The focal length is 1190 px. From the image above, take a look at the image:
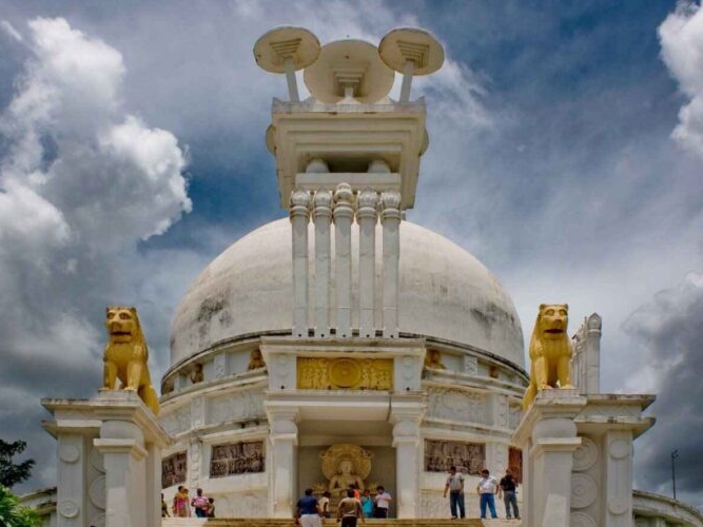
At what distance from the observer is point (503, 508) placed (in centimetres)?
3256

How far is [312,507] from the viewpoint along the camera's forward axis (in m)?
21.1

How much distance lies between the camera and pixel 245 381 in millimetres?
34004

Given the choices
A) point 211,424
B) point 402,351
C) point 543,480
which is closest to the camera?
point 543,480

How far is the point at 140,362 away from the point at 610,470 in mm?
7969

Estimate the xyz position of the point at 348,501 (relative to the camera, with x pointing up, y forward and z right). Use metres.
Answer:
(-4.26, 21.41, -0.06)

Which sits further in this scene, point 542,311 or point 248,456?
point 248,456

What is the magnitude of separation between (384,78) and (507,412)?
10557 millimetres

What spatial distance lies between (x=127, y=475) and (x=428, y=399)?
15.8 metres

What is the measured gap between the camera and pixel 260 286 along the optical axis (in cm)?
3660

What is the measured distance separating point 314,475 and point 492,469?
561 centimetres

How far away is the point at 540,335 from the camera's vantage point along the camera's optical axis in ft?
66.1

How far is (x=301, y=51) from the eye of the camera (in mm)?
33064

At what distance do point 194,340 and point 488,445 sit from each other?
1000 cm

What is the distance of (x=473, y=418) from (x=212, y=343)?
8.38 m

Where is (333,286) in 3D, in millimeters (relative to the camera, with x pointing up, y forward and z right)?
(-604, 31844, -478)

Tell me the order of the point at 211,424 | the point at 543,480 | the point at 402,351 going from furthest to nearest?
the point at 211,424, the point at 402,351, the point at 543,480

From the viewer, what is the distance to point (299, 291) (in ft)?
97.5

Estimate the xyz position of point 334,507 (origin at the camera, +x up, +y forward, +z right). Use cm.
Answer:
(-619, 3030, -43)

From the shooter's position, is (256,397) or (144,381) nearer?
(144,381)

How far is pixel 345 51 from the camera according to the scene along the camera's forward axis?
35.0m

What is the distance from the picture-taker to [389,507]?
30.1 m

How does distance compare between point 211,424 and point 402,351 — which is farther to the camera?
point 211,424
